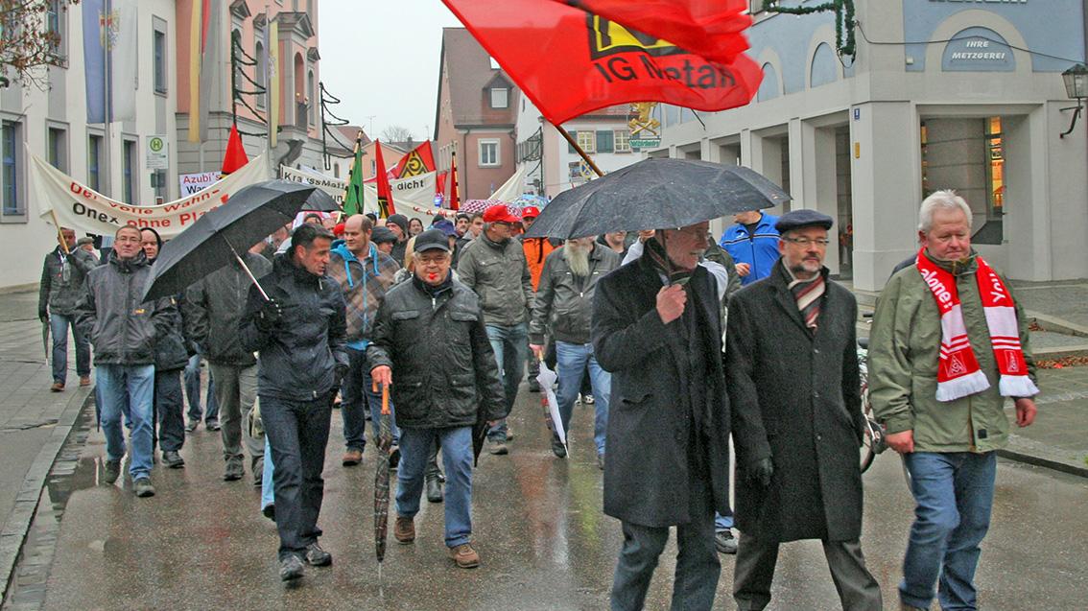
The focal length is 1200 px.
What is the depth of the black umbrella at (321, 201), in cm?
662.1
